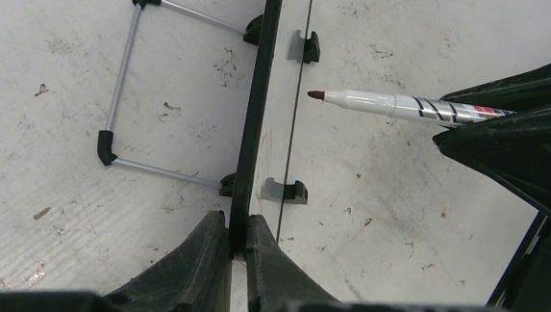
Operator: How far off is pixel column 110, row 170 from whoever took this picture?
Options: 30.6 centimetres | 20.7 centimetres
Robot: 30.6 centimetres
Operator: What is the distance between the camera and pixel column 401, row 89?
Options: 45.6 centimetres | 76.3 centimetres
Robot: 45.6 centimetres
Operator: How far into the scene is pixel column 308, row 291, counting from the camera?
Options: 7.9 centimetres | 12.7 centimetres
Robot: 7.9 centimetres
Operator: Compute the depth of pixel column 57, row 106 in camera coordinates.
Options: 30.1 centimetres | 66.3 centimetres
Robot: 30.1 centimetres
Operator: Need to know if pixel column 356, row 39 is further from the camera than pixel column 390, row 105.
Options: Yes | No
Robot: Yes
